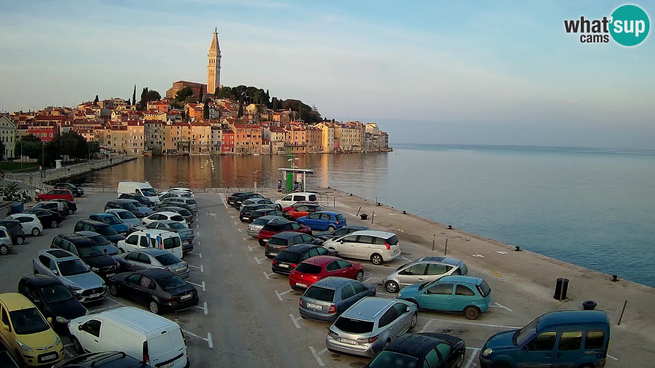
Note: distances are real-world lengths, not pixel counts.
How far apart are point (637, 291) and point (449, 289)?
7.29m

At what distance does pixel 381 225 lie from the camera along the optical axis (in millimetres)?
28719

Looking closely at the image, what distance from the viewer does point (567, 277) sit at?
17672 millimetres

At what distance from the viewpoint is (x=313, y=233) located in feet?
81.9

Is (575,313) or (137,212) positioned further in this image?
(137,212)

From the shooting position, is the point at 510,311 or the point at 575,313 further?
the point at 510,311

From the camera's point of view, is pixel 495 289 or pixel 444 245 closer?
pixel 495 289

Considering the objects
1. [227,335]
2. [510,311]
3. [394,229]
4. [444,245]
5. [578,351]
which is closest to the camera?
[578,351]

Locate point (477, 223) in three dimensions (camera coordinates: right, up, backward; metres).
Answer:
(13.41, -3.49, -44.38)

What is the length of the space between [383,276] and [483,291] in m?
4.78

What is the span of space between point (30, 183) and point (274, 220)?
37.8 meters

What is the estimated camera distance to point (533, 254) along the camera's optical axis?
22.1 m

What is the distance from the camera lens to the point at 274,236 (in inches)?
748

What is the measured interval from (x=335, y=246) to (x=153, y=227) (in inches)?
320

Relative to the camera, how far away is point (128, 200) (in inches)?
1176

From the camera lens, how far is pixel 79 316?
10789 mm

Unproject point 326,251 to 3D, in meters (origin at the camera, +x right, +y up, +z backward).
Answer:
(-0.03, -2.35, -17.33)

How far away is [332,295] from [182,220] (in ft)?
45.4

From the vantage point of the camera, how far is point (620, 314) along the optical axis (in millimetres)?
13266

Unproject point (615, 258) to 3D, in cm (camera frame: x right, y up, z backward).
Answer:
(1824, -474, -3141)

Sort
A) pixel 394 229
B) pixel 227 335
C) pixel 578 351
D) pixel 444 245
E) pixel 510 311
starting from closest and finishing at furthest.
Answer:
pixel 578 351, pixel 227 335, pixel 510 311, pixel 444 245, pixel 394 229

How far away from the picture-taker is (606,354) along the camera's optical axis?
9039 mm

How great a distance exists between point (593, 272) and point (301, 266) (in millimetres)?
11566
